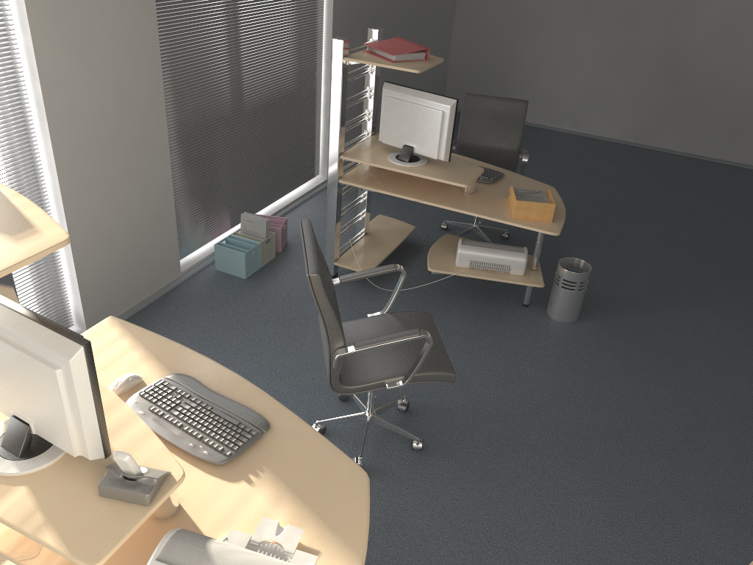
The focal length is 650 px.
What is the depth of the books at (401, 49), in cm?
383.7
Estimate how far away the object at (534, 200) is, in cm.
384.6
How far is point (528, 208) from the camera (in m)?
3.85
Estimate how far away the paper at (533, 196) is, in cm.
385.6
